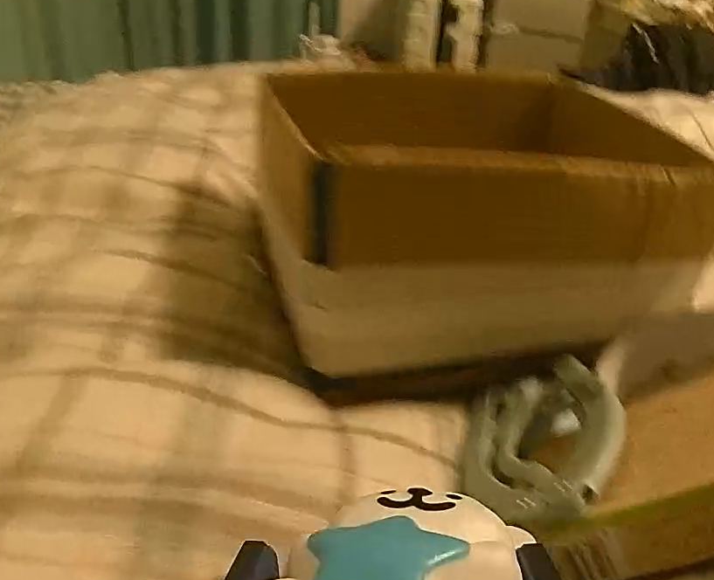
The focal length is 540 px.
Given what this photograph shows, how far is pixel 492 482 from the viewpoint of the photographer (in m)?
0.17

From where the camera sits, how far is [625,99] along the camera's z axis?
48.7cm

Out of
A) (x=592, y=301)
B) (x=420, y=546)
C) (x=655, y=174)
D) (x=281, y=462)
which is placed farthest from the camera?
(x=592, y=301)

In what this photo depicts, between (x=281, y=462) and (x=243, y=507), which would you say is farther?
(x=281, y=462)

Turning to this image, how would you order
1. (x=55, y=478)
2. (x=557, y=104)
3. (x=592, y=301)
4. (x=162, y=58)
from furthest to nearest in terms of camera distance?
1. (x=162, y=58)
2. (x=557, y=104)
3. (x=592, y=301)
4. (x=55, y=478)

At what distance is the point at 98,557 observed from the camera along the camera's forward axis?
0.349ft

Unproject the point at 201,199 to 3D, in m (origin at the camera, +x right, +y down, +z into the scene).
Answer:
(-0.096, -0.059, 0.324)

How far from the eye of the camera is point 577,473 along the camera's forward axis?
142mm

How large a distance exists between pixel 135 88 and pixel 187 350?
0.37 m

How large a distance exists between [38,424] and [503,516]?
0.15 meters

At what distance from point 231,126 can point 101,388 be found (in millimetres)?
307

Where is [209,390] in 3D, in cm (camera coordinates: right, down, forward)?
(-5.1, 3.3, 17.7)

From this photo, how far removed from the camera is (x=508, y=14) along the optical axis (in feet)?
5.99

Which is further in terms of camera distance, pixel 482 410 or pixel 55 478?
pixel 482 410

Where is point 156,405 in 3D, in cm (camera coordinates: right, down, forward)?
(-6.4, 3.4, 16.1)

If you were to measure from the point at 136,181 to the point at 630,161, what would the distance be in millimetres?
303

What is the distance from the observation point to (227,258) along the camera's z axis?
0.28m

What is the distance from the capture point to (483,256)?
0.648 ft

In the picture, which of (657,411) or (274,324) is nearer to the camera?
(657,411)

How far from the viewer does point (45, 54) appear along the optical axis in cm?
129.0

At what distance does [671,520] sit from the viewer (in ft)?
0.39

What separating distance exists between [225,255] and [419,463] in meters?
0.15

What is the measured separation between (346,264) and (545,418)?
9.9cm
